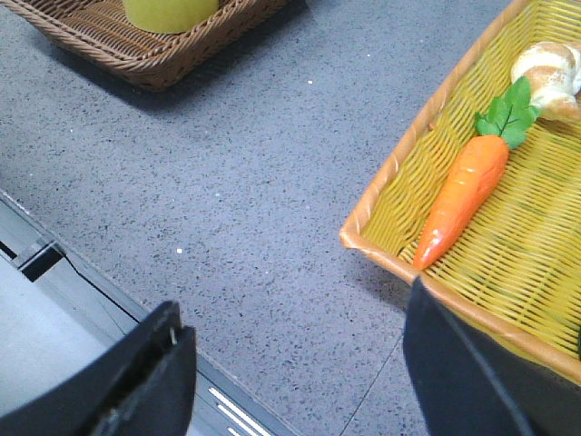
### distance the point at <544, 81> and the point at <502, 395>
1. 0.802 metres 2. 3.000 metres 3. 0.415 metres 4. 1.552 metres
3. 0.415 metres

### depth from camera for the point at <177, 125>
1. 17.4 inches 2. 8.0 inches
1. 17.4 inches

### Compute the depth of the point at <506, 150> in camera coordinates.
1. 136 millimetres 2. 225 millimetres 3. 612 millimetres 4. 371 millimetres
4. 371 millimetres

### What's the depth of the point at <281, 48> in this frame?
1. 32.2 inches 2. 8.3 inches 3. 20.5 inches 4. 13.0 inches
3. 20.5 inches

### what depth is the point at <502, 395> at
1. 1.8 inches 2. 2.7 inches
2. 2.7 inches

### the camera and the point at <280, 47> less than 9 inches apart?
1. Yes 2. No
2. No

